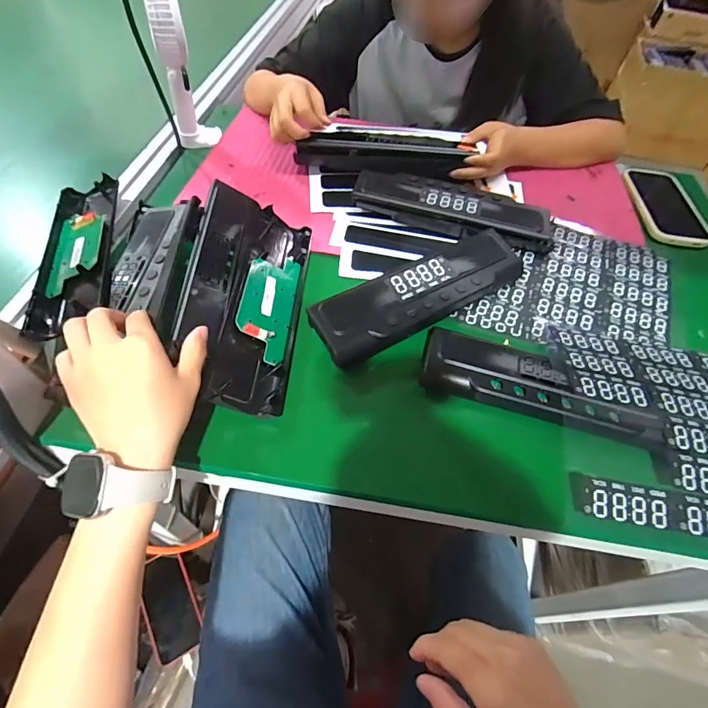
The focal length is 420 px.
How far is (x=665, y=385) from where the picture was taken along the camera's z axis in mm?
412

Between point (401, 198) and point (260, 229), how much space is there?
7.12 inches

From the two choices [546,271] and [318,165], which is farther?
[318,165]

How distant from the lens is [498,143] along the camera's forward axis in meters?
0.553

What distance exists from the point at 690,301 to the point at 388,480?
1.748 feet

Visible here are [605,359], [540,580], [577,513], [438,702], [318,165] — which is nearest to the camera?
[438,702]

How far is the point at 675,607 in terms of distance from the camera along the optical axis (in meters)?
0.560

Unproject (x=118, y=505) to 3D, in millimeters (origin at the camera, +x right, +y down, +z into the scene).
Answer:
(-153, 98, 273)

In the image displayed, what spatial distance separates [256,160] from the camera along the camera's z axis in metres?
0.597

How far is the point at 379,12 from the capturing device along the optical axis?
2.076 feet

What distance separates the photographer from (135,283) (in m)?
0.417

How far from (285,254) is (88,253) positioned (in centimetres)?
21.0

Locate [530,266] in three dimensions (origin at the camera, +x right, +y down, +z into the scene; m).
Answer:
(0.217, -0.108, 0.511)

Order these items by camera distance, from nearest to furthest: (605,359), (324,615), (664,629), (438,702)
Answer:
(438,702)
(605,359)
(324,615)
(664,629)

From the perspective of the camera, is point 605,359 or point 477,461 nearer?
point 477,461

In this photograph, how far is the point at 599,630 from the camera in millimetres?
786

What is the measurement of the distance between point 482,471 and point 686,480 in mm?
173

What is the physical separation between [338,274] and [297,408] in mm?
178

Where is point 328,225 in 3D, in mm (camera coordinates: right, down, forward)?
(-32, -163, 525)

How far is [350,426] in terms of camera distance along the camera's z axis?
38.4 cm

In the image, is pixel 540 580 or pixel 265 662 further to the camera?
pixel 540 580

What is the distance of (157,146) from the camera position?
0.598 metres

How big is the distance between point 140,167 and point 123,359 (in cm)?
39.5
